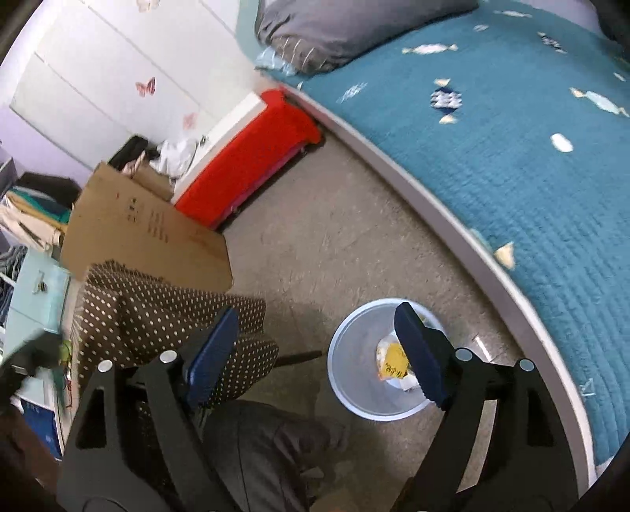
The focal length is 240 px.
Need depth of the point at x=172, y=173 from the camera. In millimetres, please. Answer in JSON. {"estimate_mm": 1093}
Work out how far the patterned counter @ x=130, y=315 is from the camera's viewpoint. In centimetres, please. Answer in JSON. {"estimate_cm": 21.8}
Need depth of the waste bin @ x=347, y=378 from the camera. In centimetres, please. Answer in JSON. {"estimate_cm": 49.0}
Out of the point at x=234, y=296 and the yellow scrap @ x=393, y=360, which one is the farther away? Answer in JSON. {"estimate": "yellow scrap @ x=393, y=360"}
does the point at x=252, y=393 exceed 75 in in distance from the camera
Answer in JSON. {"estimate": false}
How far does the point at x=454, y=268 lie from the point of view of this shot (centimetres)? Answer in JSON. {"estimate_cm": 64.6}
